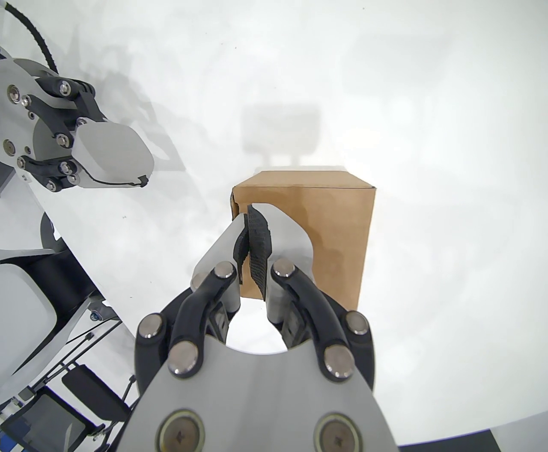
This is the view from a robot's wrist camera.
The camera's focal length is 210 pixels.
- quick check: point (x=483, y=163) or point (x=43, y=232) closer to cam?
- point (x=483, y=163)
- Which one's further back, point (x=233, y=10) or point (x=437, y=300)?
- point (x=437, y=300)
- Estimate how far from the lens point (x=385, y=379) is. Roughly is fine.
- 253 mm
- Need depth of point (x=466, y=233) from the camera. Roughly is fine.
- 182 mm
